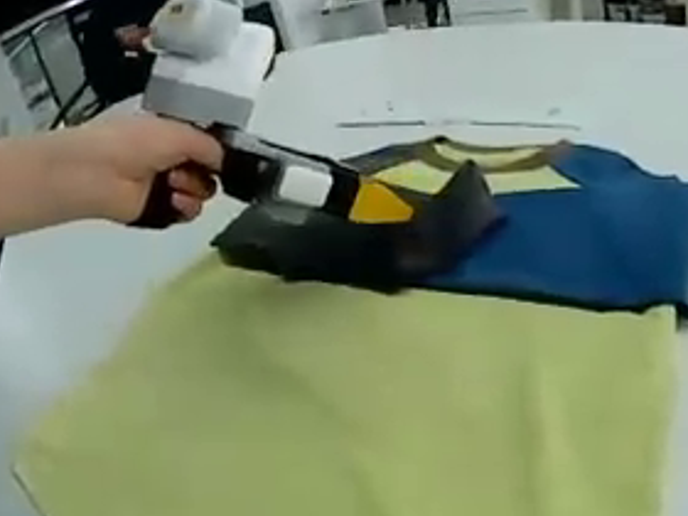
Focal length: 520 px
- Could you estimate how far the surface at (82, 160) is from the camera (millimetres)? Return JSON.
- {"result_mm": 254}
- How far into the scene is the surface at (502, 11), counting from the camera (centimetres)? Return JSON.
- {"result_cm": 212}
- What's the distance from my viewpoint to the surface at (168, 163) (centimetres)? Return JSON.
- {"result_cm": 28}
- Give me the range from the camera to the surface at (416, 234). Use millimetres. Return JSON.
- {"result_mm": 331}
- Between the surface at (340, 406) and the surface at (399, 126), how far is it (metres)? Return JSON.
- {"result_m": 0.39}
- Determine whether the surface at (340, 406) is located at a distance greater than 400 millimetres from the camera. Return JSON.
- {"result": false}
